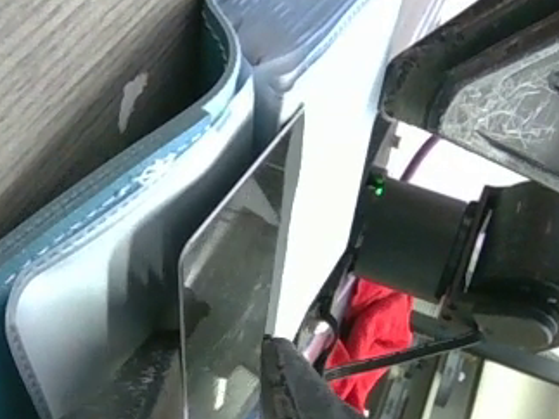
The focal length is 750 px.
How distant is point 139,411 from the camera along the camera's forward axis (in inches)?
3.91

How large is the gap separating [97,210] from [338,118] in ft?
0.25

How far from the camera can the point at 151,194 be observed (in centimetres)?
11.0

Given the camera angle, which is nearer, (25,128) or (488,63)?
(25,128)

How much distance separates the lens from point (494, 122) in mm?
182

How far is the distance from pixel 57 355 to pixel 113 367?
0.02 m

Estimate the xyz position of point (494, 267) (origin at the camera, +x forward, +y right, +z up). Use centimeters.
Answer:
(39.5, 11.0, -3.1)

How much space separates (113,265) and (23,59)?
33mm

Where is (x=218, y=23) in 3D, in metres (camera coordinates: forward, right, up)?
(0.132, -0.011, 0.032)

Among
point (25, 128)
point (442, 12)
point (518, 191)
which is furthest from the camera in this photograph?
point (442, 12)

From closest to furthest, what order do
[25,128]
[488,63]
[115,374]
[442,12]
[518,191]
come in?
[25,128] < [115,374] < [488,63] < [518,191] < [442,12]

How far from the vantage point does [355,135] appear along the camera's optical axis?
0.604 ft

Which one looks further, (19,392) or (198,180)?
(198,180)

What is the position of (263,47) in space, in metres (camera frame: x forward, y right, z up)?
(0.133, -0.003, 0.028)

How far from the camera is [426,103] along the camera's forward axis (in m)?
0.19

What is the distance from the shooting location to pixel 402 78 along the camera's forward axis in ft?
0.60

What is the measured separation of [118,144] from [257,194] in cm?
3.0

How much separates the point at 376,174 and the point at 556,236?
0.341ft

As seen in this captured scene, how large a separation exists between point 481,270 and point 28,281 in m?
0.34

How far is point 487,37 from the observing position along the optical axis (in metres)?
0.20

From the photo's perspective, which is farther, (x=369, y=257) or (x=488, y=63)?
(x=369, y=257)

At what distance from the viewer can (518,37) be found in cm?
18.2

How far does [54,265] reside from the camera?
9.5 centimetres
